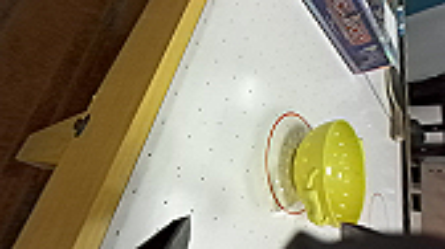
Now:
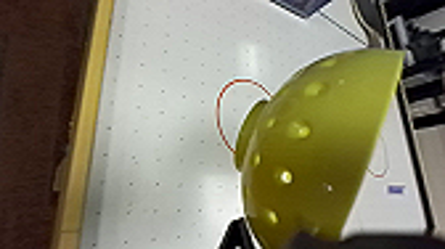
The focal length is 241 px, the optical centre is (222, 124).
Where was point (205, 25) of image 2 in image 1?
[279, 44]
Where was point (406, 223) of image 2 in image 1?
out of view
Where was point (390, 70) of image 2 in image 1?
moved
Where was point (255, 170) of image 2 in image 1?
moved
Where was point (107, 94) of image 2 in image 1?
[175, 80]
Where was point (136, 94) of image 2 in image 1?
[203, 91]
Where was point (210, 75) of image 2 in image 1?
[272, 98]
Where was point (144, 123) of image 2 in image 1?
[201, 128]
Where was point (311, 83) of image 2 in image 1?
moved
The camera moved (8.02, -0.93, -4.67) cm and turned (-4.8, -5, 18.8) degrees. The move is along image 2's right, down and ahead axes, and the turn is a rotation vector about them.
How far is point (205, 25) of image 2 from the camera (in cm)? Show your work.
Match in image 1: (279, 44)
Lens distortion: small
Without the rotation = (279, 44) rotated by (4.8, 5, -18.8) degrees = (270, 1)
Shift in x = 270 - 205 = 65 px
Pixels from centre = 270 - 222 = 48 px
Depth = (focal length · move right - pixels from centre · move ahead) / shift = (241 · 8.02 - 48 · (-4.67)) / 65 = (1932.82 - (-224.16)) / 65 = 2156.98 / 65 = 33.2 cm
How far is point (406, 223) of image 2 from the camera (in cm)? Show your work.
Match in image 1: out of view, so can't triangulate
Depth by eye ≈ 53.2 cm
